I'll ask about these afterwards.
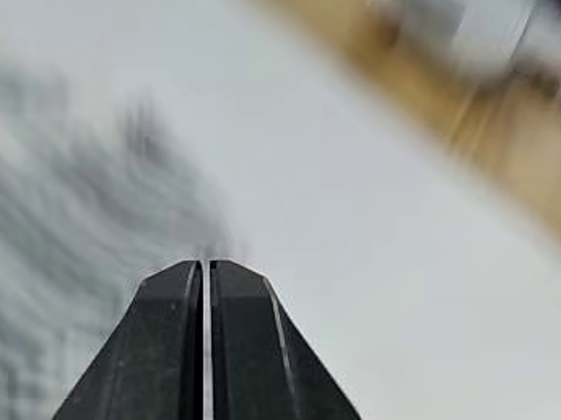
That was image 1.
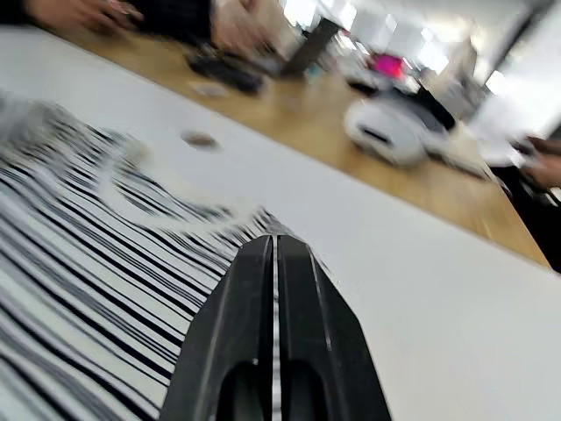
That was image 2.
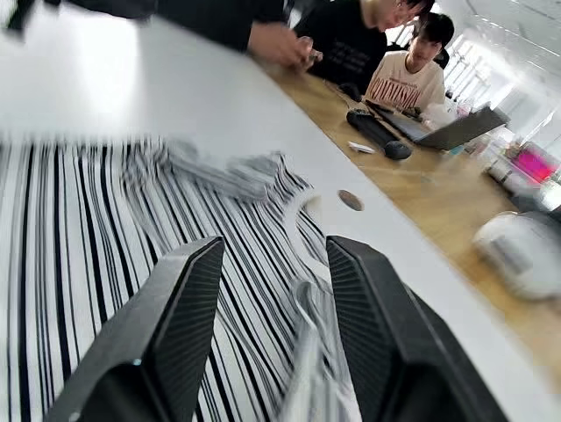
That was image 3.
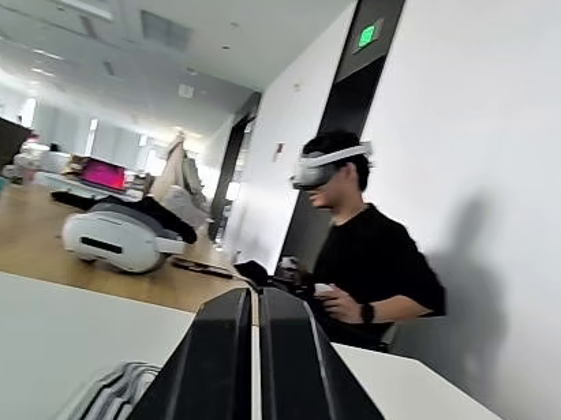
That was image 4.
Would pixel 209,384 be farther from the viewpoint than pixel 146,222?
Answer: no
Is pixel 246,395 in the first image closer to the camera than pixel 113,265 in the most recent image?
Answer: yes
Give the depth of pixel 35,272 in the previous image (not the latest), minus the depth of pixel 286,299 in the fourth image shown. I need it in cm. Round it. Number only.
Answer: 8
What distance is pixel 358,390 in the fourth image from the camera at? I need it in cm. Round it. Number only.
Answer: 6
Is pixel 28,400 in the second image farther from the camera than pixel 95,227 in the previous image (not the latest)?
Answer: no
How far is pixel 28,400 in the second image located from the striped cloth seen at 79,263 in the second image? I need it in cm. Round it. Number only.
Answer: 9
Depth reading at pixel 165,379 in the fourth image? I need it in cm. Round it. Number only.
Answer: 6
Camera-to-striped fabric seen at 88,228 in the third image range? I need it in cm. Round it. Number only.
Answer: 20
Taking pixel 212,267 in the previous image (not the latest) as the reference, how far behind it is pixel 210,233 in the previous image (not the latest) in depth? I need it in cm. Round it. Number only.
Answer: 16
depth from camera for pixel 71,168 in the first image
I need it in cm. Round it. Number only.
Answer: 21
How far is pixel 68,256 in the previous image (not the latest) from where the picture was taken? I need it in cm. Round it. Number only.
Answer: 18
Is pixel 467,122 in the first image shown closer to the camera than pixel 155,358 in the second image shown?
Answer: no
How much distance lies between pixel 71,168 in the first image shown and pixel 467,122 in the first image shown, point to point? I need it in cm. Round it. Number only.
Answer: 40
